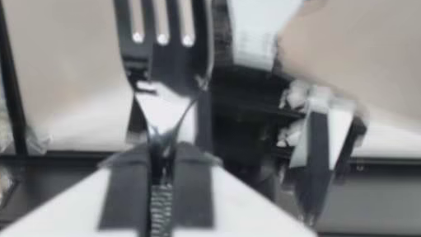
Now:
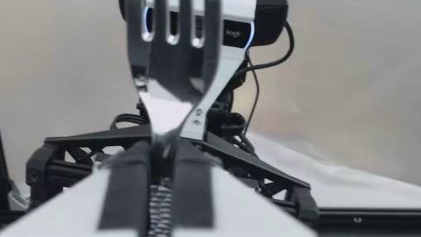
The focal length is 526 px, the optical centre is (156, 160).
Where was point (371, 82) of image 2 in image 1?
[382, 30]
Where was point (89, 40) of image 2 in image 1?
out of view
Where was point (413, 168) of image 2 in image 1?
[415, 116]
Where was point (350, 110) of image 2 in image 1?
[359, 57]
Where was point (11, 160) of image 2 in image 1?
[27, 105]
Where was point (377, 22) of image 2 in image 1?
out of view
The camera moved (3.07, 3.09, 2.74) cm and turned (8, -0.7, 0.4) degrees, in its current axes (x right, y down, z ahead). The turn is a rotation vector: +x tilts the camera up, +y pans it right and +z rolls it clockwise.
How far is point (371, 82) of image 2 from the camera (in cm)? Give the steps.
In image 1: (382, 30)
Lens distortion: small
Corrected for the turn = (382, 30) rotated by (-8, 0.7, -0.4) degrees = (383, 104)
Parallax in y = 104 - 82 = 22 px
Pixels from centre = 104 - 160 = -56 px
Depth = (focal length × move down - pixels from centre × move ahead) / parallax = (526 × 3.09 - (-56) × 2.74) / 22 = (1625.34 - (-153.44)) / 22 = 1778.78 / 22 = 80.9 cm
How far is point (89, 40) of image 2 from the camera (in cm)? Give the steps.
In image 1: out of view, so can't triangulate
Depth ≈ 73.9 cm
